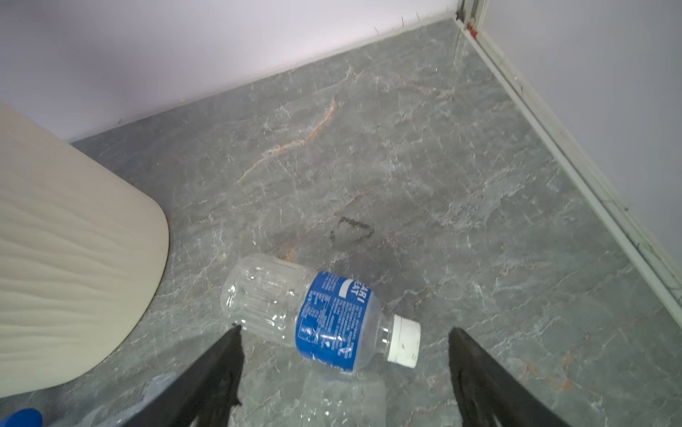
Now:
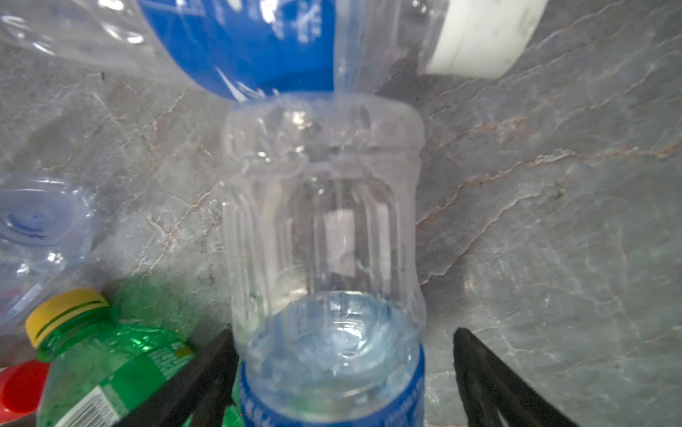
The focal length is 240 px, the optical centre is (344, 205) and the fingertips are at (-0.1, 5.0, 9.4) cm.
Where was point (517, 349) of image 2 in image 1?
out of view
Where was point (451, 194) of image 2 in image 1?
[408, 418]
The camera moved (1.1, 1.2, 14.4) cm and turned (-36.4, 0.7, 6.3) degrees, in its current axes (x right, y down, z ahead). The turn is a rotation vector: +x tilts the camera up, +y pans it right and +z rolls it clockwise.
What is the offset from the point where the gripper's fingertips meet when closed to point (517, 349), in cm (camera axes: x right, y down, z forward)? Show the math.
Same point in image 1: out of view, so can't triangulate
Depth by eye ~ 11.0 cm
Right of the camera ~ 7.9 cm
Down from the camera ~ 6.2 cm
From the fingertips = (right, down, depth) - fingertips = (7.9, 6.2, 11.0) - (-0.1, 5.0, 9.4) = (8.0, 1.2, 1.6) cm
Between the fingers? no
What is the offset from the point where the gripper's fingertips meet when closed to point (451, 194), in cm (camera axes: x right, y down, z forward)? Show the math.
Same point in image 1: (408, 418)
Lens distortion: small
With the camera's turn undone = (408, 418) rotated by (36.4, -0.7, -6.3) degrees = (400, 221)
Parallax in x = 400 - 451 = -51 px
Pixels from centre = 400 - 344 = 56 px
Depth = (focal length * move right - pixels from centre * move ahead) / parallax = (240 * 1.1 - 56 * 14.4) / (-51) = (264 - 806.4) / (-51) = -542.4 / (-51) = 10.6 cm
Right of the camera = (x - centre x) * depth / focal length = (451 - 344) * 10.6 / 240 = 4.7 cm
Down from the camera = (y - centre y) * depth / focal length = (194 - 205) * 10.6 / 240 = -0.5 cm
From the fingertips = (right, down, depth) - fingertips = (4.7, -0.5, 10.6) - (-0.1, 5.0, 9.4) = (4.8, -5.5, 1.2) cm
Between the fingers? no
